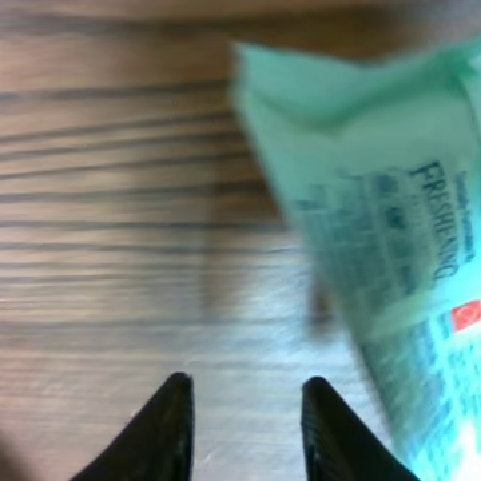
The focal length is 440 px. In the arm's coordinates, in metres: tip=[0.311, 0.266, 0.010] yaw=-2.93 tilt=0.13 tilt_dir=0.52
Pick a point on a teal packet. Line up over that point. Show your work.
Teal packet: at (462, 159)
Where the gripper would land: (260, 348)
Offset right in the picture ≈ 0.039 m
Offset up in the picture ≈ 0.051 m
Picture right, in the arm's axes = (cos(yaw), sin(yaw)) = (cos(-2.93), sin(-2.93)) = (-0.978, -0.210)
Picture up, in the arm's axes = (-sin(yaw), cos(yaw)) = (0.210, -0.978)
Move = offset right * picture right + offset up * picture up = 0.039 * (-0.978, -0.210) + 0.051 * (0.210, -0.978) = (-0.027, -0.058) m
Target = tip + move = (0.311, 0.266) + (-0.027, -0.058) = (0.284, 0.208) m
Length of the move = sqrt((-0.027)^2 + (-0.058)^2) = 0.064 m
Lined up before moving (within 0.02 m)? 0.064 >= 0.02, so no
